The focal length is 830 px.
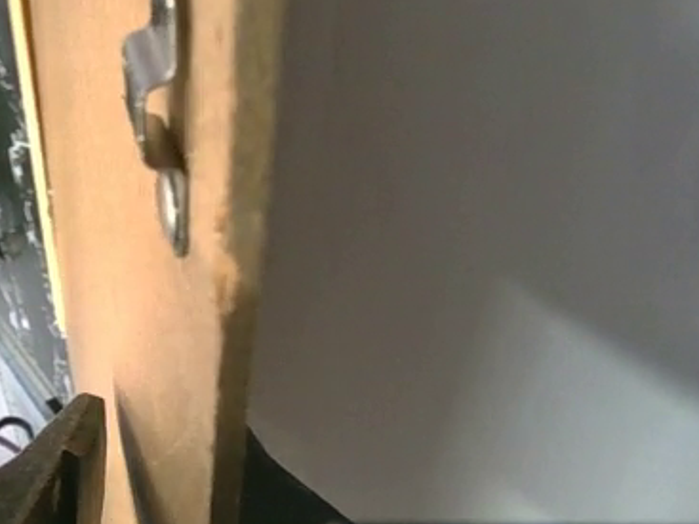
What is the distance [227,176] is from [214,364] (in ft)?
0.06

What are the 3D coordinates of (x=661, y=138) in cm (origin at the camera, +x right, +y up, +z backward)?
(4.9, 2.0, -14.6)

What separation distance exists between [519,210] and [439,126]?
2.7cm

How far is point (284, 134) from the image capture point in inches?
9.33

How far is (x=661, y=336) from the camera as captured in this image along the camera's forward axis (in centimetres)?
16.0

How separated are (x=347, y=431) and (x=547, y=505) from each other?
0.08 metres

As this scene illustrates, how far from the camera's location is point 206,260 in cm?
7.5

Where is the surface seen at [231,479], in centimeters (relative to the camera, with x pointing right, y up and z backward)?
(-1.2, -2.2, -8.3)

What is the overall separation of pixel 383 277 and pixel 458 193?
39 millimetres

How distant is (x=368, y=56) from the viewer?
0.20 metres

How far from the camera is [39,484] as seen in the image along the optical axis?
0.318 ft

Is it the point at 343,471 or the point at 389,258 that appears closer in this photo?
the point at 389,258

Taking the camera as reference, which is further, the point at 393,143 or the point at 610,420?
the point at 393,143

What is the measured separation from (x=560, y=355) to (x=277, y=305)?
116mm

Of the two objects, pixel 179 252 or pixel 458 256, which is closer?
pixel 179 252

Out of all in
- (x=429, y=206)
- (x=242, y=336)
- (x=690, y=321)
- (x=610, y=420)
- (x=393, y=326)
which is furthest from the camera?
(x=393, y=326)

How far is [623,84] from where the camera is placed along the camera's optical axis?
5.84 inches

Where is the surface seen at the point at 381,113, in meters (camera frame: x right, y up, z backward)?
(0.007, 0.035, -0.202)

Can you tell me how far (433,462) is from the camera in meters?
0.23

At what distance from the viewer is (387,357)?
0.757 feet

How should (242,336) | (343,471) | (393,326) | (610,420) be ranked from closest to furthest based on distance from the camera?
(242,336), (610,420), (393,326), (343,471)

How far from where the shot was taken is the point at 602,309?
0.17 metres

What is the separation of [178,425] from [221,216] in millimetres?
37
